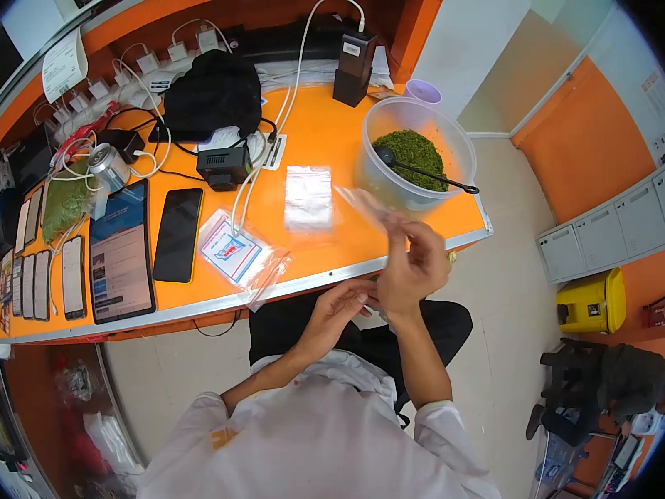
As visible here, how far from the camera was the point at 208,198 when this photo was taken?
0.382 metres

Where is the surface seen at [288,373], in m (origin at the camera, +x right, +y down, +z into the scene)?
(-0.062, 0.181, 0.336)

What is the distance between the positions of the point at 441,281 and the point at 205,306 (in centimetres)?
32.5

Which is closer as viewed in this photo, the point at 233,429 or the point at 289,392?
the point at 233,429

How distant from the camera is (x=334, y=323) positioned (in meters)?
0.332

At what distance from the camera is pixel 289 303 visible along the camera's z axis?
572mm

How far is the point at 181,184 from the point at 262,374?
344 mm

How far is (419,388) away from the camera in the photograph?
1.174ft

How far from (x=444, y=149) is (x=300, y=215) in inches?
10.38

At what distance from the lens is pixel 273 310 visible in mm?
579

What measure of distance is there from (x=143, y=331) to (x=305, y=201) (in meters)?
1.096

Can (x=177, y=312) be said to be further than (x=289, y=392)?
No

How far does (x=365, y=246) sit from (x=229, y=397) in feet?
1.101

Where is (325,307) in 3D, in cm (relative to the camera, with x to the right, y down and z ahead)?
(-0.9, 8.0, 34.9)

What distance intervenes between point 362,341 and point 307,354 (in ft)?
1.432

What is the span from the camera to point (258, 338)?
0.582 m

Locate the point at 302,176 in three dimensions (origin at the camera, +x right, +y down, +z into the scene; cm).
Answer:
(-4.9, -12.1, 40.9)

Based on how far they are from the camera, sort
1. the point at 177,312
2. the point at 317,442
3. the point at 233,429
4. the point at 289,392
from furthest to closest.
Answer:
the point at 289,392 > the point at 177,312 > the point at 233,429 > the point at 317,442

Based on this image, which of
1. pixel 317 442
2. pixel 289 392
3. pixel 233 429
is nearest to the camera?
pixel 317 442

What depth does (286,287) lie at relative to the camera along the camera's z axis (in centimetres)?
36.2

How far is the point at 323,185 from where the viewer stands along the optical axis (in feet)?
1.341

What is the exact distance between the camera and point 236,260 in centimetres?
35.4
